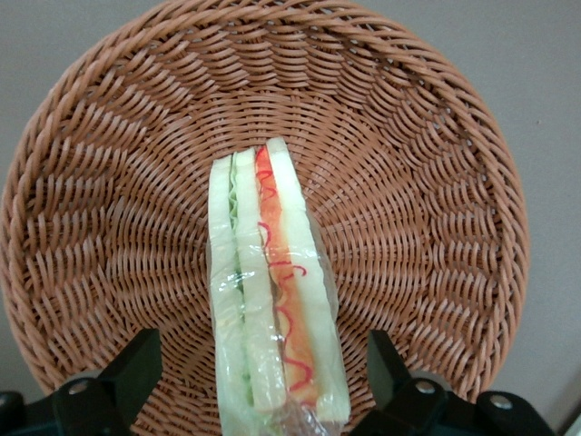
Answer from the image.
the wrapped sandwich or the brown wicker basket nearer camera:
the wrapped sandwich
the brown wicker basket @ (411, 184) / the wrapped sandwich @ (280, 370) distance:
153 mm
